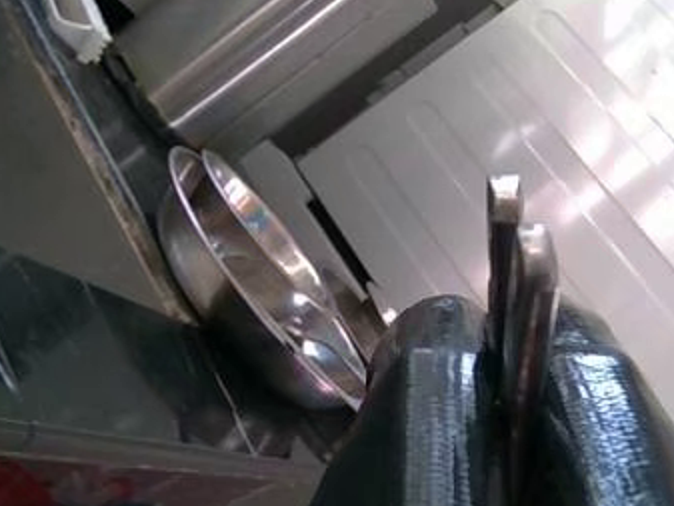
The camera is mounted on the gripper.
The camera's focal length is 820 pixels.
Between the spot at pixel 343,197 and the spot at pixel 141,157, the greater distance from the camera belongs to the spot at pixel 343,197.
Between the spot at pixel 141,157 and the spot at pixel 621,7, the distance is 0.59 meters.
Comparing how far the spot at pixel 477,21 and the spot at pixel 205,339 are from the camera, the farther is the spot at pixel 477,21.
